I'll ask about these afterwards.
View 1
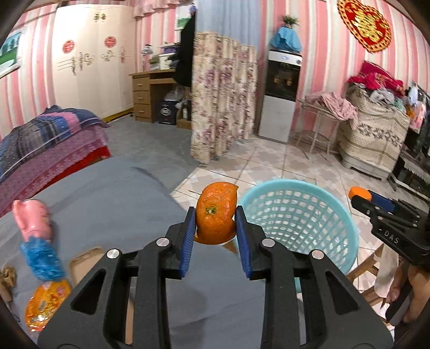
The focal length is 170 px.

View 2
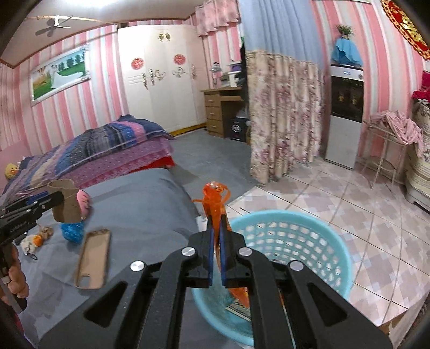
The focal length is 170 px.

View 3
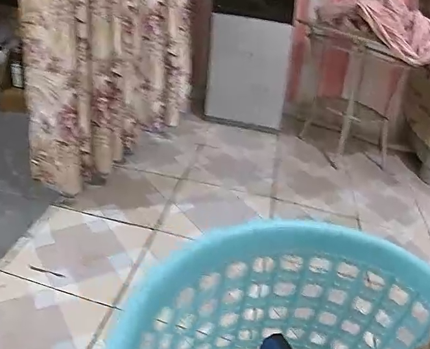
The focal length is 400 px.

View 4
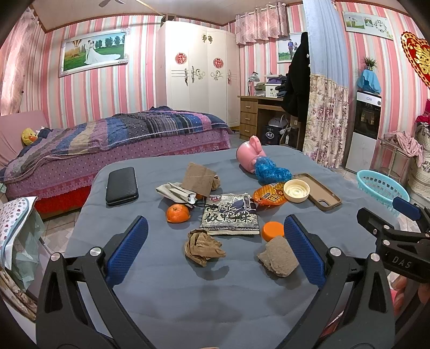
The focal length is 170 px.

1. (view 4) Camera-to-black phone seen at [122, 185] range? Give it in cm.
36 cm.
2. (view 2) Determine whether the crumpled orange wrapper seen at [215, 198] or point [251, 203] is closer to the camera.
The crumpled orange wrapper seen at [215, 198].
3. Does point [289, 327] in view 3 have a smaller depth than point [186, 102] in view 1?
Yes.
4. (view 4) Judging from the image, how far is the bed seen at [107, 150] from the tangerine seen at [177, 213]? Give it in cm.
96 cm.
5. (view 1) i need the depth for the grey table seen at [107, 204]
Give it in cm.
26 cm.
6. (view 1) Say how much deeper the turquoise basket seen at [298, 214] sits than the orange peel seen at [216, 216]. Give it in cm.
27 cm.
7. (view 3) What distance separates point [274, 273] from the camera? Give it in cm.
29 cm.
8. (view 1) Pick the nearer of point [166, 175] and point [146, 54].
Point [166, 175].
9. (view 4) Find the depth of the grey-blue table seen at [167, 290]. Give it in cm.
16 cm.
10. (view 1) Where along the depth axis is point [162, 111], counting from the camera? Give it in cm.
203 cm.
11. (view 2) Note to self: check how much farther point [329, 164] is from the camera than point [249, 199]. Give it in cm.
27 cm.
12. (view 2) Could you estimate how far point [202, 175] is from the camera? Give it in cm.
150 cm.
